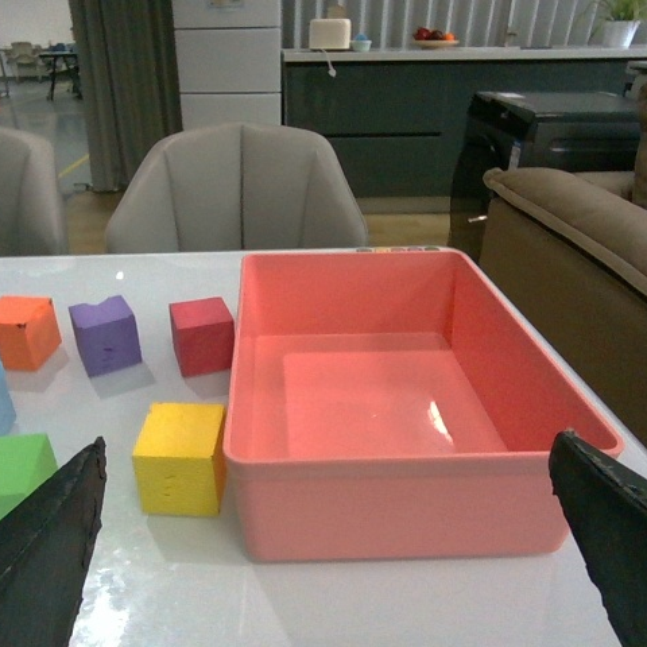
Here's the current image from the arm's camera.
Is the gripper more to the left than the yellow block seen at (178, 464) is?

No.

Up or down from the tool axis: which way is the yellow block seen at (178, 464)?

down

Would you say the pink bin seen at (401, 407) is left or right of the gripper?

right

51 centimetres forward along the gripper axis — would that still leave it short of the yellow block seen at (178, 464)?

No.

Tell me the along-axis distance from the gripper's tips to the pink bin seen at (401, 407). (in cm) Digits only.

34.3

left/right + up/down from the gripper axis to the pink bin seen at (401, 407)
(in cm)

right by 12.7 / down by 26.1

